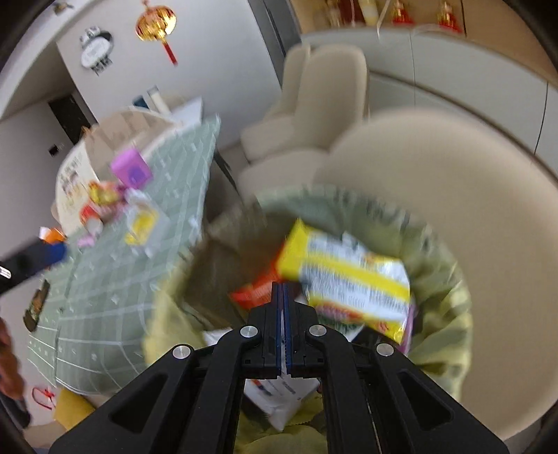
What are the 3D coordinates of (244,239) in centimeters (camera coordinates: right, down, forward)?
(-2.8, 0.3, 17.5)

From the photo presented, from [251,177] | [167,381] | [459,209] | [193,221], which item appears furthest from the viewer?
[251,177]

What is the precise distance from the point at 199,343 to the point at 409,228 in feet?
0.564

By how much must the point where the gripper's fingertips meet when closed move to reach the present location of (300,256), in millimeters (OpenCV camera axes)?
(14, -21, 23)

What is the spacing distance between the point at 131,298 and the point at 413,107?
84.3 centimetres

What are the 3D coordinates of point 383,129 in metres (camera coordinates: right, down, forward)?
(0.087, -0.088, 0.150)

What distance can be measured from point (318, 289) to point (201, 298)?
0.082 meters

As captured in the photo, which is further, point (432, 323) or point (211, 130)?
point (211, 130)

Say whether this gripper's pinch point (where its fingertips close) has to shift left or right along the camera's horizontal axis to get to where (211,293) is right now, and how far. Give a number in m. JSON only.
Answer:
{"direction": "left", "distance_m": 0.052}

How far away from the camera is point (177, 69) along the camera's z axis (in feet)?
4.419

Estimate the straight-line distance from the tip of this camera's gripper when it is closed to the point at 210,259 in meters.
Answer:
0.062

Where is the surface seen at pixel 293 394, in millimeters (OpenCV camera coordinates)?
(9, 105, 114)

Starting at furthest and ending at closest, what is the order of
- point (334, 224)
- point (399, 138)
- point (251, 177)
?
point (251, 177)
point (334, 224)
point (399, 138)

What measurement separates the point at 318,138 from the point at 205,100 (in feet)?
4.801

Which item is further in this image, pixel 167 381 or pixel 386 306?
pixel 386 306

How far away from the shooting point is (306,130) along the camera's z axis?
866 mm

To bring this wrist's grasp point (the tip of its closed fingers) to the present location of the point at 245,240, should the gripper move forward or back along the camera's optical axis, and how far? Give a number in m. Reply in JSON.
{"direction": "forward", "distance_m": 0.046}

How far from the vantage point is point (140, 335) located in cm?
21.3

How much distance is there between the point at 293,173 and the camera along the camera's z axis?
0.838m

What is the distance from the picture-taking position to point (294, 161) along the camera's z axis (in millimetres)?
885

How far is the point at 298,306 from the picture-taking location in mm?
98

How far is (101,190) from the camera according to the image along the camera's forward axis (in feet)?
1.176

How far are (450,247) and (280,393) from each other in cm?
16.1

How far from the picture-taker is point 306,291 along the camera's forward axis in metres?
0.137

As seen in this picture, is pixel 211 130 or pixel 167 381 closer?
pixel 167 381

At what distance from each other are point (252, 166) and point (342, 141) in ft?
2.752

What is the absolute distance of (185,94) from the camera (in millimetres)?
1556
